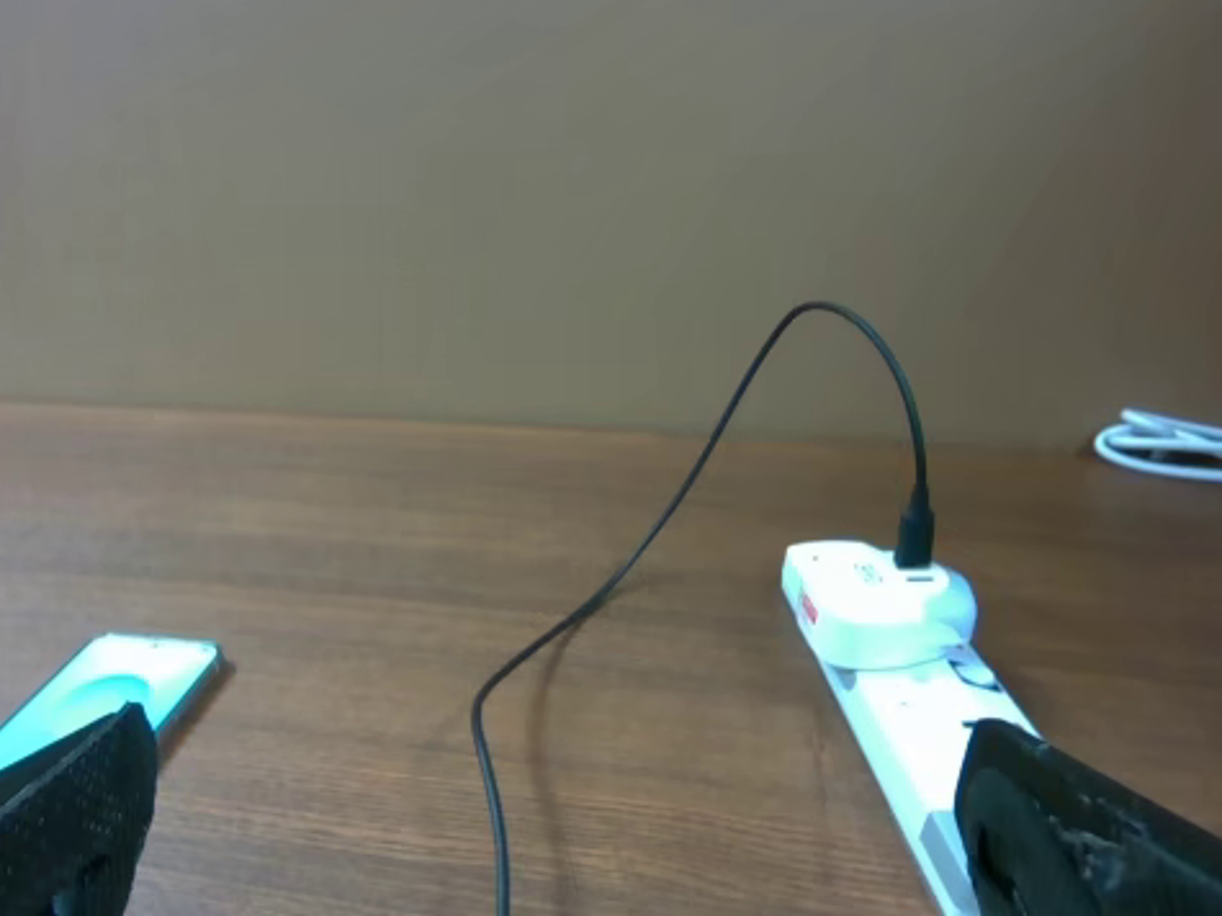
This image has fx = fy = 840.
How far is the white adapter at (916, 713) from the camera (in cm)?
36.6
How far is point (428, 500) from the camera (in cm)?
54.6
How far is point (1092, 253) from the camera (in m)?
0.558
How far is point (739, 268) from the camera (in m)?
0.590
